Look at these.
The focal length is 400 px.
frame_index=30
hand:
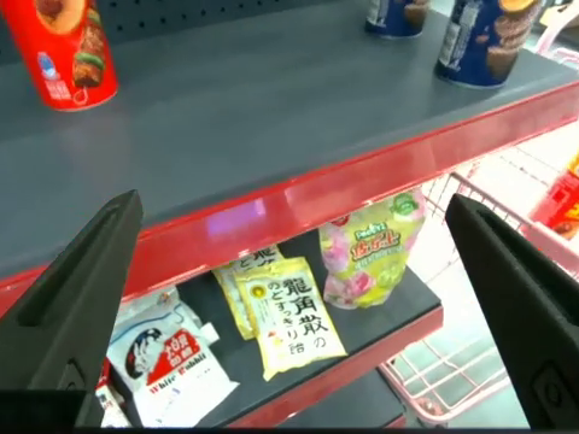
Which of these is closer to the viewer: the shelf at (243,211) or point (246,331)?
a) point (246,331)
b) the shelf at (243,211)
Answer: b)
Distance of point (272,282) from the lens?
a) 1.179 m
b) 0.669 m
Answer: b)
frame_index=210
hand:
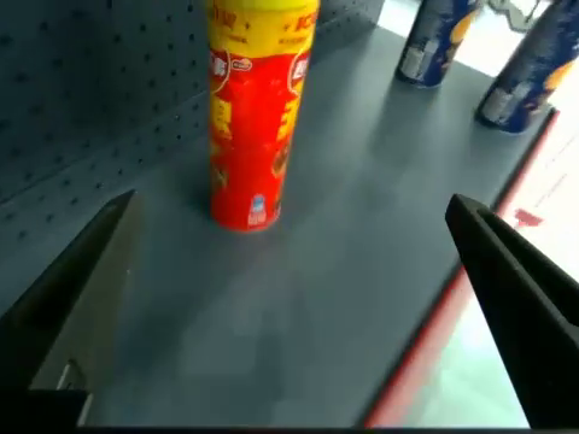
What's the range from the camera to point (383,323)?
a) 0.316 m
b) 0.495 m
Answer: a)
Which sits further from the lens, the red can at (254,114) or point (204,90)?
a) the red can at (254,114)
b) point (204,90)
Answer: b)
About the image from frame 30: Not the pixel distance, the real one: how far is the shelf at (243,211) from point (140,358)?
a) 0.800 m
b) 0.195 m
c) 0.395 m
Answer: c)
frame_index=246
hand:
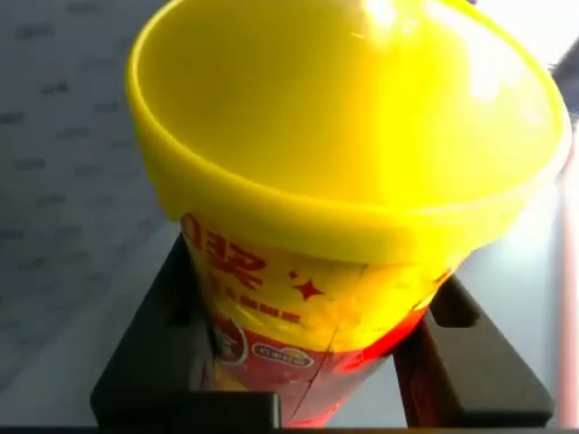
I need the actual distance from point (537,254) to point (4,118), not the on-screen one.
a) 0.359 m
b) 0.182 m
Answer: a)
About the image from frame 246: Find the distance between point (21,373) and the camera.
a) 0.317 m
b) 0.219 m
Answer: b)
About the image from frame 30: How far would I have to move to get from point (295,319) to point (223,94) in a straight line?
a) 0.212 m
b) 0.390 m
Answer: b)
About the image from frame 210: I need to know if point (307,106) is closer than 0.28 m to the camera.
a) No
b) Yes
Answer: a)
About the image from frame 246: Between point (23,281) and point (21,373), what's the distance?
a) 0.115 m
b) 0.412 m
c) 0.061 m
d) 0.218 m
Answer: c)
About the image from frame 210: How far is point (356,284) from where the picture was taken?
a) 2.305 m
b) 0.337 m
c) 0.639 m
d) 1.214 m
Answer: b)
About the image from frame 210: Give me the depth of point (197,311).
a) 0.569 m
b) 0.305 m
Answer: b)
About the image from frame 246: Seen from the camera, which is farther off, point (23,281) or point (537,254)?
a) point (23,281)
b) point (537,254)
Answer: b)
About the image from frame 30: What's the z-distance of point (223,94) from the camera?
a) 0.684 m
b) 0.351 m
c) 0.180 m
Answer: b)
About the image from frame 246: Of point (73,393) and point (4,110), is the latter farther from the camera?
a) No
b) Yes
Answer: a)
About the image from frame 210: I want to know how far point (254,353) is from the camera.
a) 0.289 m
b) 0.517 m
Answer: a)
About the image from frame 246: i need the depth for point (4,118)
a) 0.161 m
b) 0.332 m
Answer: a)
